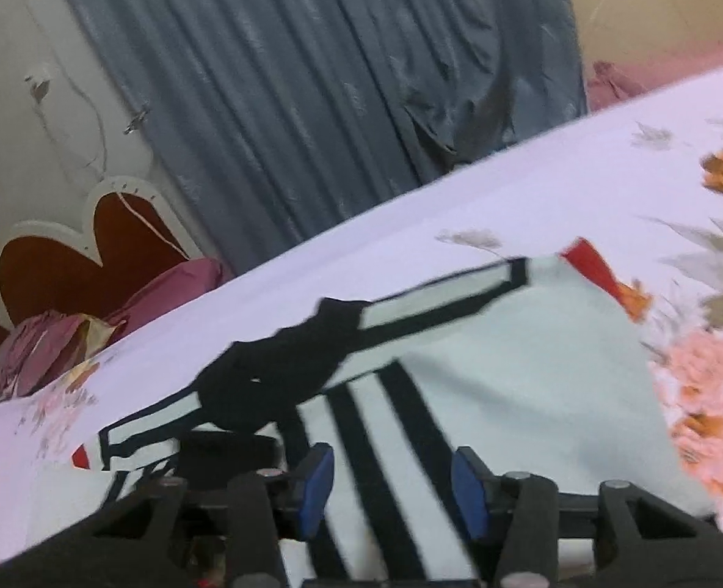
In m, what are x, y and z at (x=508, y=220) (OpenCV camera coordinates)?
(0.118, -0.062, 0.355)

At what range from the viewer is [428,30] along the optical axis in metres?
1.216

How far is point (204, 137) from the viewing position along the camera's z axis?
1375 mm

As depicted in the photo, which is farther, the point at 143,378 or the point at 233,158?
the point at 233,158

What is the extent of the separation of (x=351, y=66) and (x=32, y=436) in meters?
1.271

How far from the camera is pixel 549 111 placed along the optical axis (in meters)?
1.251

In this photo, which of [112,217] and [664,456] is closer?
[664,456]

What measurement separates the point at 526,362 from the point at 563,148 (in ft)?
0.943

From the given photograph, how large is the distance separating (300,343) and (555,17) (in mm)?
1311

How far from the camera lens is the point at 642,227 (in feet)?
0.912

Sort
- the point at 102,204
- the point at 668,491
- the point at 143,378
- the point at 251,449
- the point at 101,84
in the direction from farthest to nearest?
the point at 102,204
the point at 101,84
the point at 143,378
the point at 251,449
the point at 668,491

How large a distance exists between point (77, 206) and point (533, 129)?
1.634 m

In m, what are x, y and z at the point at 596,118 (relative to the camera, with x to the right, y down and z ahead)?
(0.258, -0.207, 0.440)

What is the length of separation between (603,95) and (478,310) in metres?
1.337

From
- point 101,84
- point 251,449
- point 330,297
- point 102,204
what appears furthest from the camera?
point 102,204

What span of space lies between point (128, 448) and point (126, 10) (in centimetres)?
143.5

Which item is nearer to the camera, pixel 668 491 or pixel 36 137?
pixel 668 491

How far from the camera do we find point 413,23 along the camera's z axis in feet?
3.989

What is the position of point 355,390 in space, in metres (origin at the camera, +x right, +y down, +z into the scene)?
(-0.004, 0.060, 0.279)

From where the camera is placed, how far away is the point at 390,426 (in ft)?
0.802

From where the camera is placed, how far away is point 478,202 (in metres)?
0.401

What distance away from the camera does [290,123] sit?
1.377 meters

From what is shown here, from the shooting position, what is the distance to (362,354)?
0.999 ft
